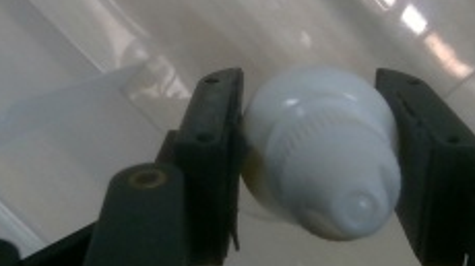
Before I do anything, I need to know how wide the small white bottle is. Report lengths in centimetres. 2.7 cm.
